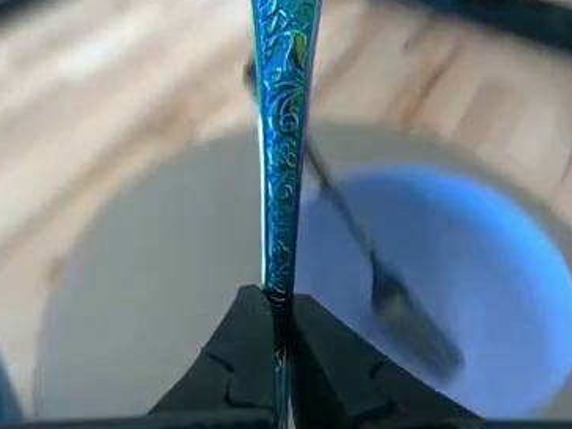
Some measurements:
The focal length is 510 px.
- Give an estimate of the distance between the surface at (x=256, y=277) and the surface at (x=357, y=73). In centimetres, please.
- The real-world distance between the surface at (x=256, y=277) and the surface at (x=357, y=73) is approximately 25.4 centimeters.
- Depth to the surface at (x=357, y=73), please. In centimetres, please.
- In this image, the depth of the surface at (x=357, y=73) is roughly 49.7 centimeters.
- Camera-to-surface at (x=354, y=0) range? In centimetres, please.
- The camera sees the surface at (x=354, y=0) at a depth of 58.7 centimeters.
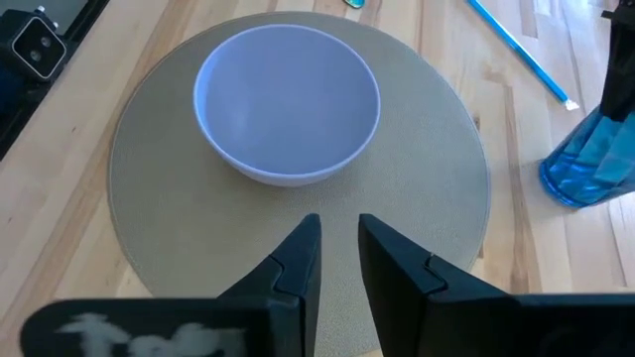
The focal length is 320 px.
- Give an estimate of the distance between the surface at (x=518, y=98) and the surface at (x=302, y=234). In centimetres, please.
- The real-world distance between the surface at (x=518, y=98) and the surface at (x=302, y=234) is approximately 40.5 centimeters.
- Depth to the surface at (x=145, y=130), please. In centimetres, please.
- In this image, the depth of the surface at (x=145, y=130) is roughly 31.3 centimeters.
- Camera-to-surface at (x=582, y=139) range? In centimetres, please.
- The camera sees the surface at (x=582, y=139) at a depth of 28.7 centimeters.
